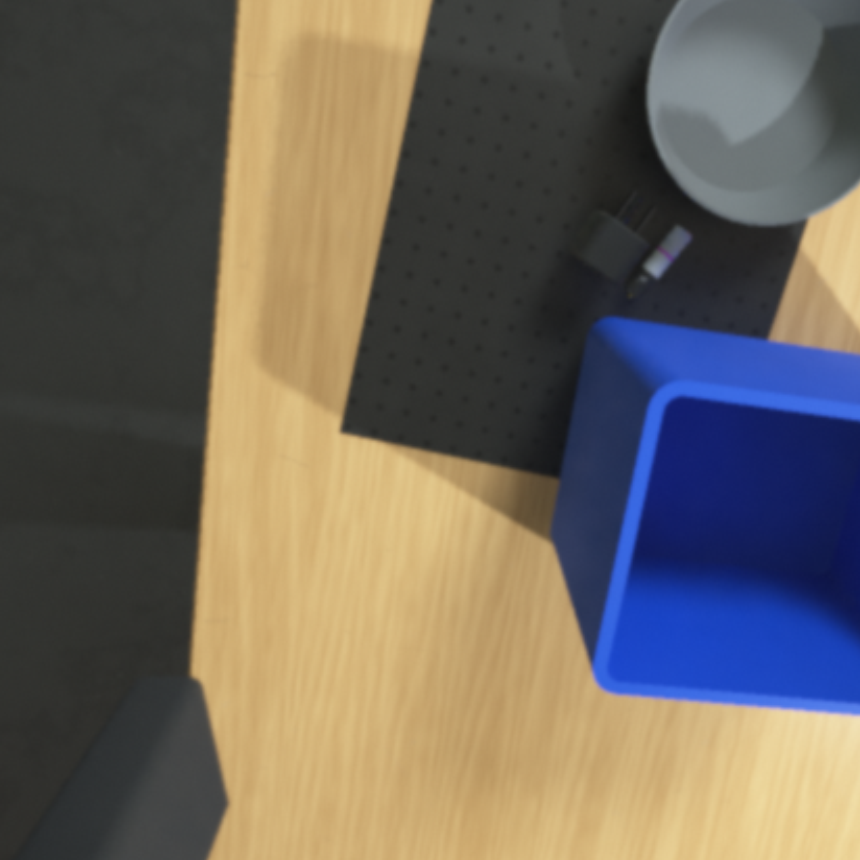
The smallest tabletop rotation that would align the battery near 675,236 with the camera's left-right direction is 52 deg.
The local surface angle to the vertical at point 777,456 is 90 deg.
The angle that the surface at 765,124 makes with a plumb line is 90 deg.
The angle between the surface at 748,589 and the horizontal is 90 deg.
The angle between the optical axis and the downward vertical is 18 deg.
